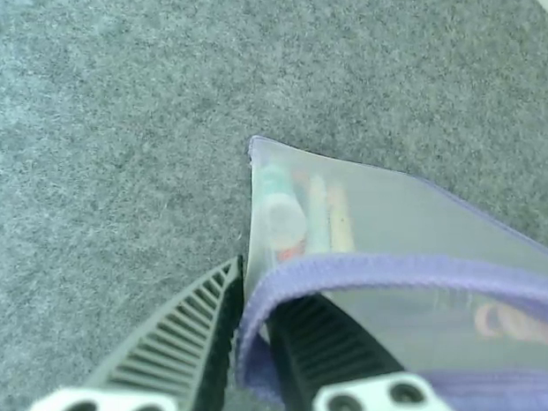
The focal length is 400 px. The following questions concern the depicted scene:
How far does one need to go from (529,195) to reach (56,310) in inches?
15.52

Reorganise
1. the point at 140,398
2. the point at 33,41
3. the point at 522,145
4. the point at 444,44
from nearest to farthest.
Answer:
1. the point at 140,398
2. the point at 33,41
3. the point at 444,44
4. the point at 522,145

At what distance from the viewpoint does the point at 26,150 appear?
24.3 centimetres

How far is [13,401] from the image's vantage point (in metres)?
0.235

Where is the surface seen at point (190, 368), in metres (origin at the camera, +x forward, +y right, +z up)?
(0.087, -0.018, -0.035)

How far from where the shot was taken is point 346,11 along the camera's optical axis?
314mm

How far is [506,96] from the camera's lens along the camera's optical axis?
1.191 ft

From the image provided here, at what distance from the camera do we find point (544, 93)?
0.378 meters

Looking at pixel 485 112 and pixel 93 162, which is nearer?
pixel 93 162

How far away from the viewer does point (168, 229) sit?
26.7 centimetres

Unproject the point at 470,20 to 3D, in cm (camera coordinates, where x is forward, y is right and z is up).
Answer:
(35.2, 17.4, 16.3)

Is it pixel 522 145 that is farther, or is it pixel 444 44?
pixel 522 145

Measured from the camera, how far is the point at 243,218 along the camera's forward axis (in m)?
0.284

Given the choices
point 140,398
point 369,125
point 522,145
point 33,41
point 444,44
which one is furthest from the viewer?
point 522,145

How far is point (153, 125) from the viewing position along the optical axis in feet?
0.874

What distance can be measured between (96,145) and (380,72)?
0.726ft

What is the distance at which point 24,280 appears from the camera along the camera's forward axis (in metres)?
0.241

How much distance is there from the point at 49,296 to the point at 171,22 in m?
0.194

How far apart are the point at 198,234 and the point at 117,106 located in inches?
3.87

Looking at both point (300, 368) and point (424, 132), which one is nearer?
point (300, 368)

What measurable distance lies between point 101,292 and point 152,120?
116mm

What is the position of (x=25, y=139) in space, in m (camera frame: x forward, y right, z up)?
(0.243, -0.151, 0.040)

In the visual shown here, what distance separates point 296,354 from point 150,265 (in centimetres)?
19.2
